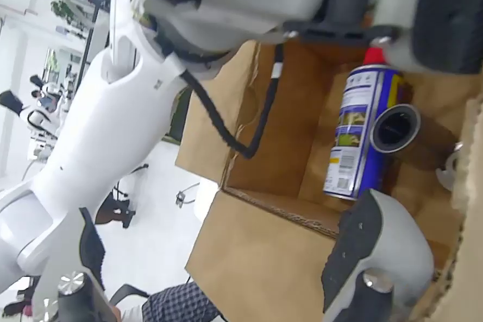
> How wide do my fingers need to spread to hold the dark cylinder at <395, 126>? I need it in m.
0.05
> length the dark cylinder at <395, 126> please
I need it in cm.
9
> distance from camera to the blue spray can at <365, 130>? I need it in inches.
11
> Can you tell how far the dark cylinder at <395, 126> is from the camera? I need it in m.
0.26
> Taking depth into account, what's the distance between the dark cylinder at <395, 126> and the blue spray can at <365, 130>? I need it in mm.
32
